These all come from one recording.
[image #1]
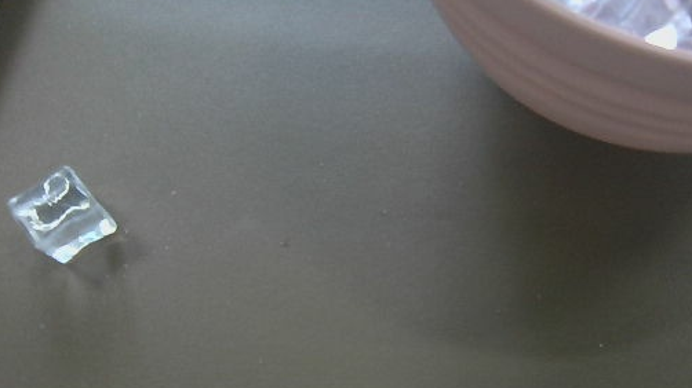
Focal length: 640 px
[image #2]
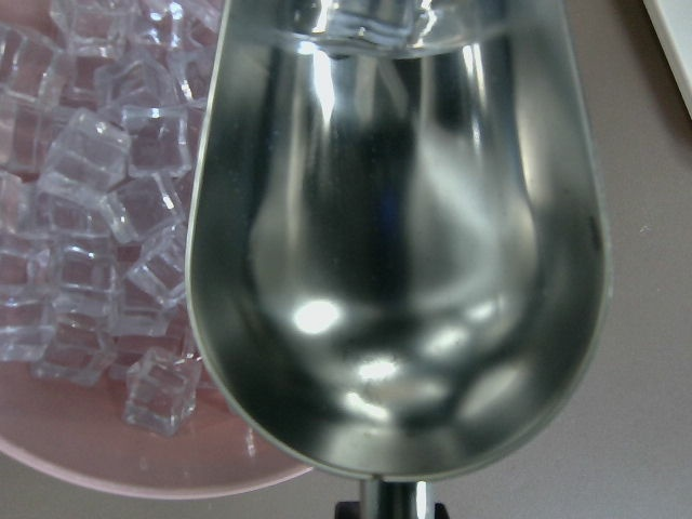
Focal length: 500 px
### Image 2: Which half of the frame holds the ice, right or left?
left

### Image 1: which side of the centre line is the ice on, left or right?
left

